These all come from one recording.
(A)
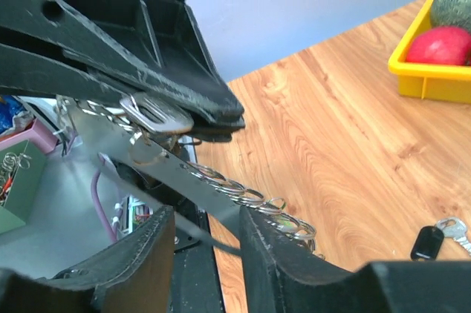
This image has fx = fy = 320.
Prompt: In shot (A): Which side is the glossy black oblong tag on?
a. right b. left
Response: a

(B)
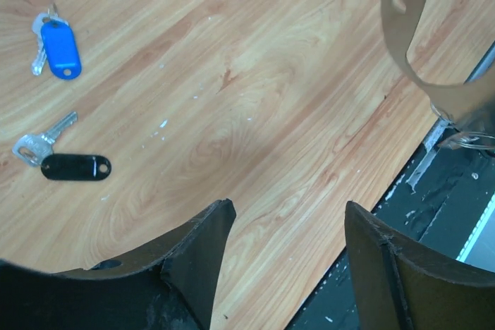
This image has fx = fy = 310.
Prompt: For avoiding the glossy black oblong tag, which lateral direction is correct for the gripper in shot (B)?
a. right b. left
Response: a

